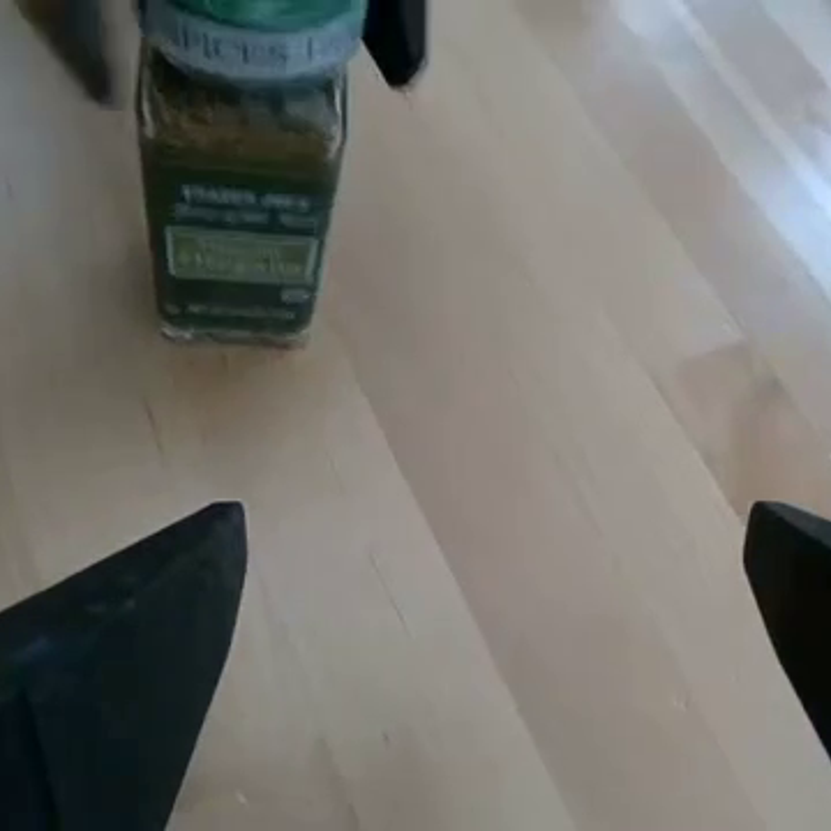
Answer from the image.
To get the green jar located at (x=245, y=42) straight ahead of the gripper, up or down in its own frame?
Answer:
up
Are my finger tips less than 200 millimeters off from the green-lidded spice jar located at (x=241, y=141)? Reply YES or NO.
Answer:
YES
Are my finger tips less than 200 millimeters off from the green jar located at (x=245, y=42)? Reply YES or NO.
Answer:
YES
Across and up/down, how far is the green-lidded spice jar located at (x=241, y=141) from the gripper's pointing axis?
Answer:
left 48 millimeters and up 55 millimeters
